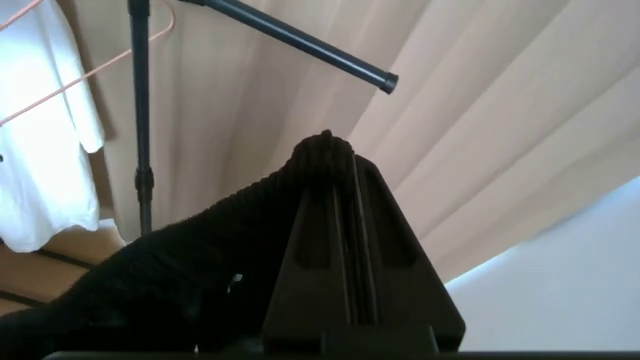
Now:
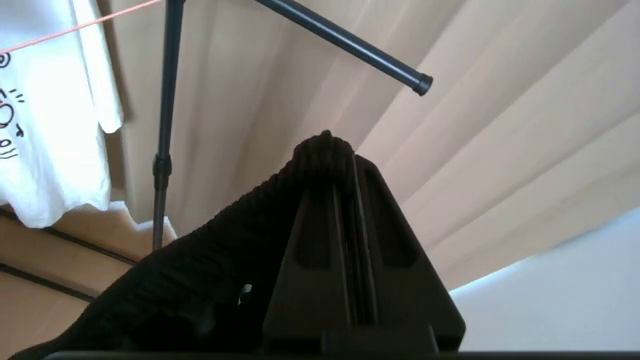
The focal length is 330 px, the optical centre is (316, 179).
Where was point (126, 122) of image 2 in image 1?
[108, 140]
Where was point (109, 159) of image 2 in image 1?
[94, 178]
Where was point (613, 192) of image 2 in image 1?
[594, 173]
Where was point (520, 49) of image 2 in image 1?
[489, 40]
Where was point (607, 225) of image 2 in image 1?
[591, 206]
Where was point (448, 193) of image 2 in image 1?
[434, 186]
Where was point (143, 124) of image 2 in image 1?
[126, 140]
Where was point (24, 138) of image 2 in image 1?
[3, 163]
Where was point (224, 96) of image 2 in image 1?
[204, 107]
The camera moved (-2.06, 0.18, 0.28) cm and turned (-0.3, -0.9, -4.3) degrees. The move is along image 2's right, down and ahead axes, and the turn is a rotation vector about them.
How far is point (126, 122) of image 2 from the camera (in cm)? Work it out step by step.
Same point in image 1: (108, 140)
Lens distortion: small
Corrected for the turn = (108, 140) rotated by (0.3, 0.9, 4.3) degrees = (119, 123)
Disparity in x = 119 - 126 = -7 px, too small to triangulate
Depth ≈ 86.3 cm
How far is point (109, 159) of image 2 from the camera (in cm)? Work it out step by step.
Same point in image 1: (94, 178)
Lens distortion: small
Corrected for the turn = (94, 178) rotated by (0.3, 0.9, 4.3) degrees = (102, 160)
Disparity in x = 102 - 109 = -7 px, too small to triangulate
Depth ≈ 97.5 cm
